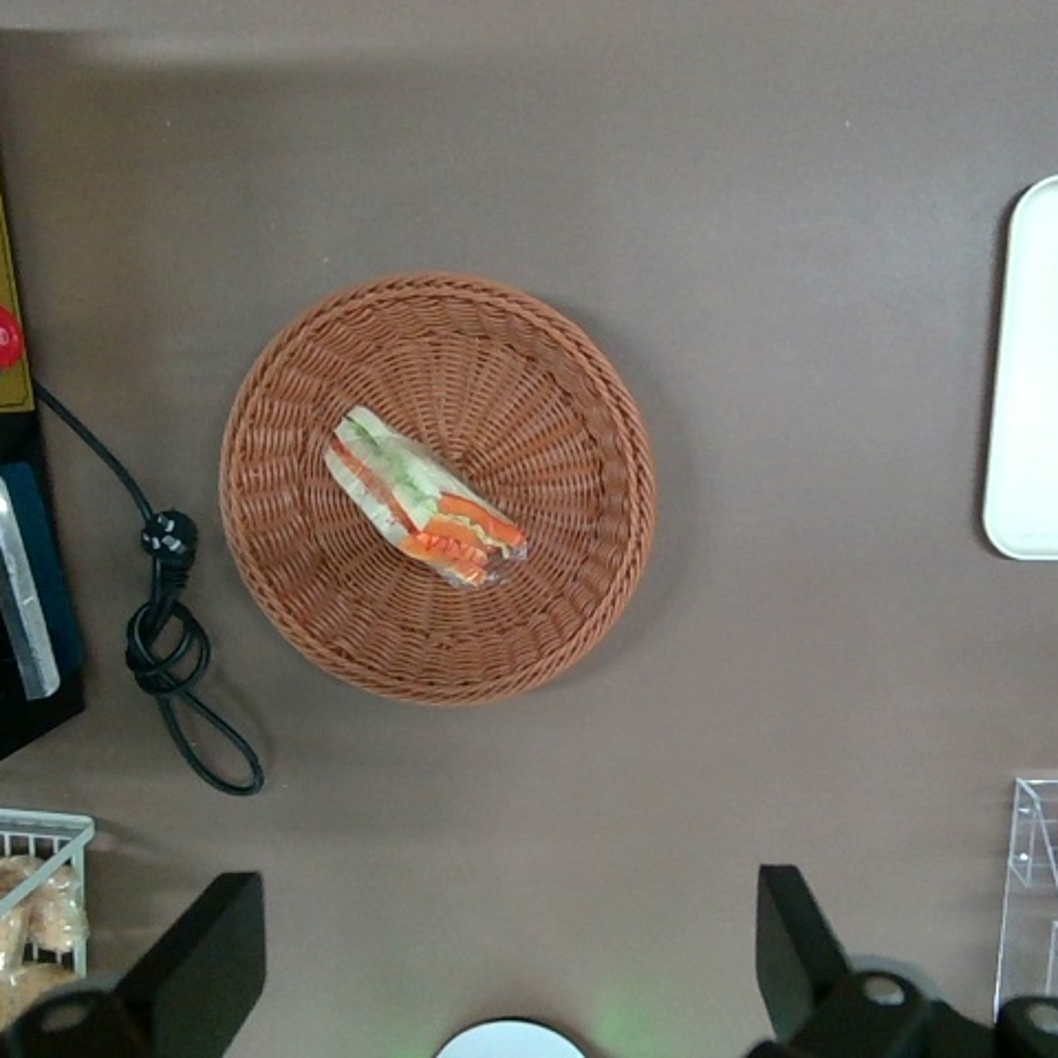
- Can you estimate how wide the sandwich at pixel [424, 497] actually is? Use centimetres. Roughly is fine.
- 6 centimetres
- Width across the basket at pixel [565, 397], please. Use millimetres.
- 295 millimetres
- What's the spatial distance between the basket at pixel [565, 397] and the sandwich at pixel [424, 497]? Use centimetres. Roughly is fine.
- 14 centimetres
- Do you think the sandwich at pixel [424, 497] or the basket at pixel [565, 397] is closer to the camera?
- the sandwich
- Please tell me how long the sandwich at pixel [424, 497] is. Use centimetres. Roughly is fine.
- 15 centimetres
